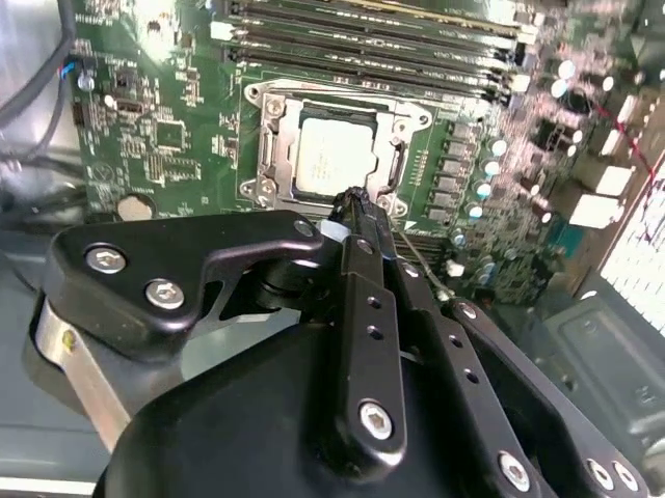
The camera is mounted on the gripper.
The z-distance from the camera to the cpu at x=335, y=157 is 23.2 cm.
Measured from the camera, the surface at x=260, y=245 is 10.2 cm away.
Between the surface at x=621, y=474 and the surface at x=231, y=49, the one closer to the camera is the surface at x=621, y=474.
